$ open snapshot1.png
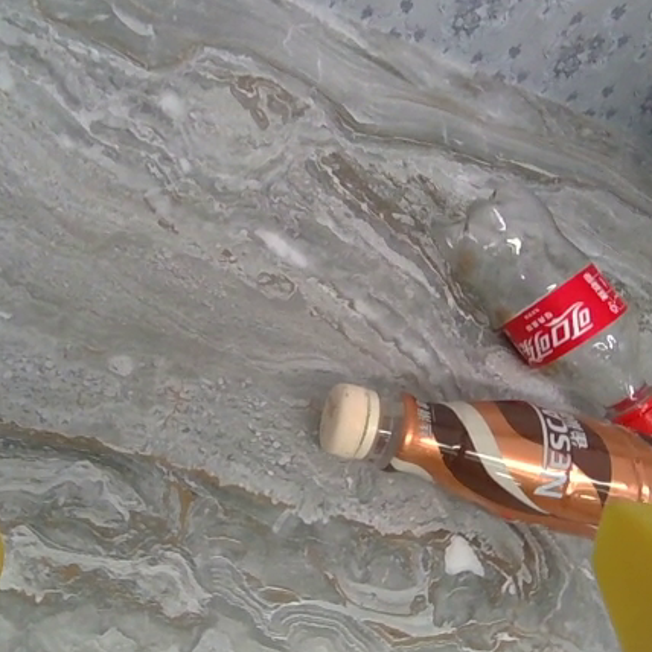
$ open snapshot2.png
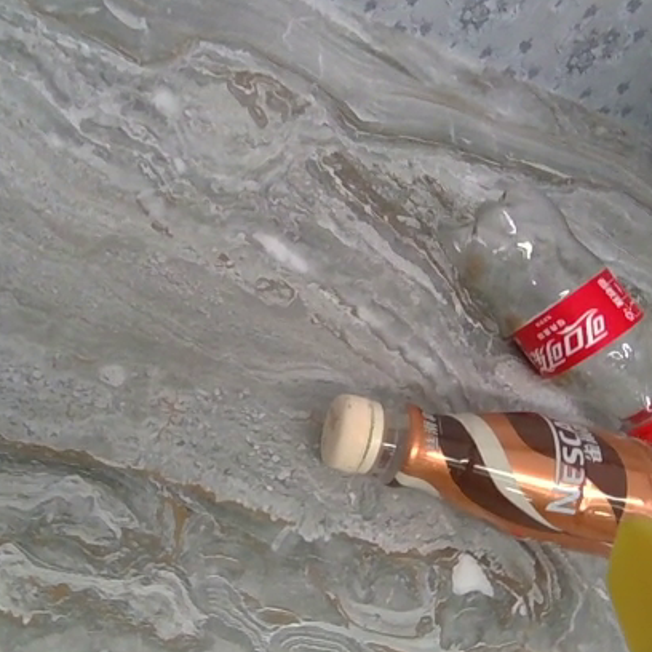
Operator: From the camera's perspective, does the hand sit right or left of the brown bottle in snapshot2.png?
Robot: Left.
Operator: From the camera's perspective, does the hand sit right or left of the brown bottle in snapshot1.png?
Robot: Left.
